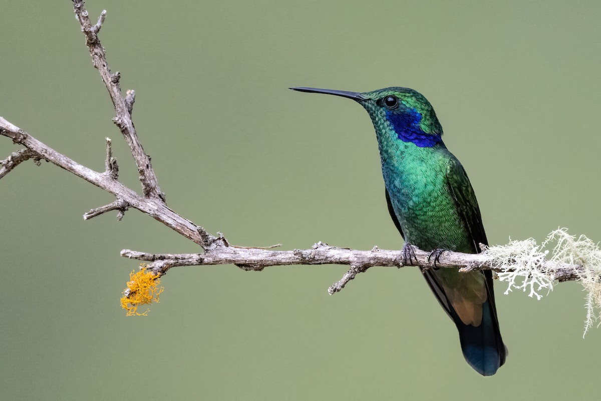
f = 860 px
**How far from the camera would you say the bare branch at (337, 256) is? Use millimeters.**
Estimated at 211 mm.

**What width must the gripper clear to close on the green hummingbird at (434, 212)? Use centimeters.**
About 2.4 cm.

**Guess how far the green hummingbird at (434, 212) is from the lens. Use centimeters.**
24.1 cm from the camera.

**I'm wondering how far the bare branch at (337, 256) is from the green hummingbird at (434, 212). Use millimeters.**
I get 43 mm.

